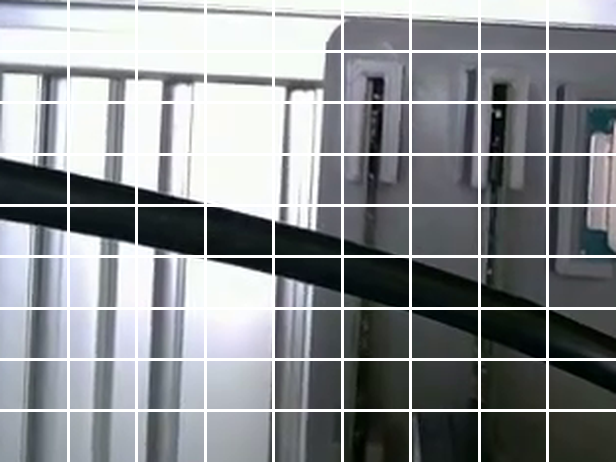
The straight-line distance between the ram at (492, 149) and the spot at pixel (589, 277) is 0.056 metres.
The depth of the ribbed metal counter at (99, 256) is 0.264 metres.
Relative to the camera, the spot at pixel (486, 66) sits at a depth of 0.235 metres.
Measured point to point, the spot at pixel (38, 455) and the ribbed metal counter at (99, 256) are 0.068 metres apart.
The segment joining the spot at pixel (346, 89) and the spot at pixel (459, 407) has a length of 0.105 metres.
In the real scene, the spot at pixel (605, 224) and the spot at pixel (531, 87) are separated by 0.047 metres, point to point.
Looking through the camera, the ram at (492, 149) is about 0.219 metres away.
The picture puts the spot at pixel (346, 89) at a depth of 0.222 metres.
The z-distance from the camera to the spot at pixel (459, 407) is 0.245 metres.
